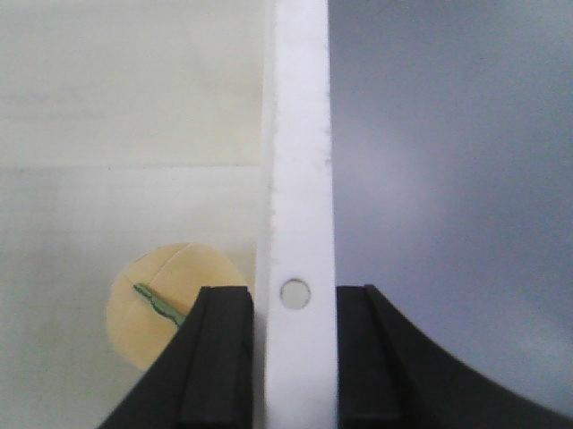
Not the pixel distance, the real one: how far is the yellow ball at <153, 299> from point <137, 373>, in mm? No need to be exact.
About 85 mm.

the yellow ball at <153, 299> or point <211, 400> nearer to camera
Point <211, 400>.

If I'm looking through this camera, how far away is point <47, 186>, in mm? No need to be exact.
About 371 mm.

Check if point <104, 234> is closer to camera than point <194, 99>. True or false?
False.

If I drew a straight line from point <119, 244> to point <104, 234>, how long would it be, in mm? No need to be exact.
About 17 mm.

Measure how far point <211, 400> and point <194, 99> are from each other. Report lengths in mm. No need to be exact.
About 225 mm.

